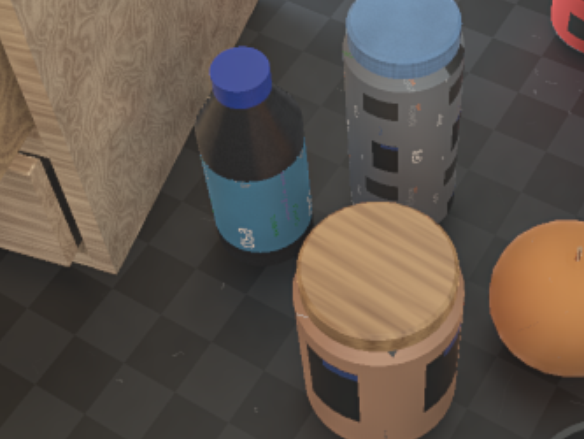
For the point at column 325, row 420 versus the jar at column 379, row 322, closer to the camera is the jar at column 379, row 322.
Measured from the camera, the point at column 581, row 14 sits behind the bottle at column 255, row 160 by 12.6 cm.
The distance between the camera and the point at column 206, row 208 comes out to 67.6 cm.
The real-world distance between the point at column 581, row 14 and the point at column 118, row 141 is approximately 30.3 cm.
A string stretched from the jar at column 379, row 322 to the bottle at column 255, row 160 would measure 12.3 cm.
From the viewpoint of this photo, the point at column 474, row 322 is 61.9 cm away.
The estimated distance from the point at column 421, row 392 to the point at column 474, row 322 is 9.7 cm.
